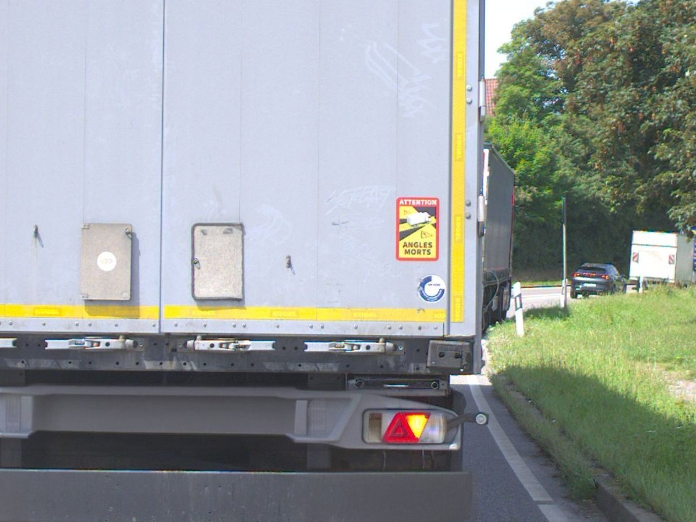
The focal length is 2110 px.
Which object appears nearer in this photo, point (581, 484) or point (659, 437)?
point (581, 484)

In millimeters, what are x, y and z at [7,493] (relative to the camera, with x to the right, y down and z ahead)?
(-1371, 932, 8474)

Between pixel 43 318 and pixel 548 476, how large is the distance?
6835 millimetres

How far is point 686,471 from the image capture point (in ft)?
41.2

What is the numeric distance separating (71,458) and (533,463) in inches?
270

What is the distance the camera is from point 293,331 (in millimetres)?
8330

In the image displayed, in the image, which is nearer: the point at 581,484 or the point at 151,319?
the point at 151,319

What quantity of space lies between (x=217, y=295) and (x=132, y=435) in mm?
661

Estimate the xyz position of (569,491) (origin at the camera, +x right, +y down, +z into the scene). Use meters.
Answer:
(1.43, 1.48, 13.66)

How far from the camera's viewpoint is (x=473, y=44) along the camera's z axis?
8.30 metres

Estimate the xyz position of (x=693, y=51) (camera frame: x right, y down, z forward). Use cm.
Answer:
(621, -374, 3810)

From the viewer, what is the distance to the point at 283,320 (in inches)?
328

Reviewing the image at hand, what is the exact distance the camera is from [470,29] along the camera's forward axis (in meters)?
8.02

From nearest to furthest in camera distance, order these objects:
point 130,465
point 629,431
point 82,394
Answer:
point 130,465
point 82,394
point 629,431

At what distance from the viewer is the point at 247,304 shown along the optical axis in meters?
8.60

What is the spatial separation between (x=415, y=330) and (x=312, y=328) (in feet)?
1.33

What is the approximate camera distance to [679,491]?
36.7 ft

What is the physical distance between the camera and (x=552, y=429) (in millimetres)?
16076

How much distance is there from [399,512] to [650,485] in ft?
12.4

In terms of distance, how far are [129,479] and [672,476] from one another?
13.3ft

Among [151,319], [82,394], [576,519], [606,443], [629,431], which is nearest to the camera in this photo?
[151,319]

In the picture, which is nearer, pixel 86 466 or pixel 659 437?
pixel 86 466

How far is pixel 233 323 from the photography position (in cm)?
831
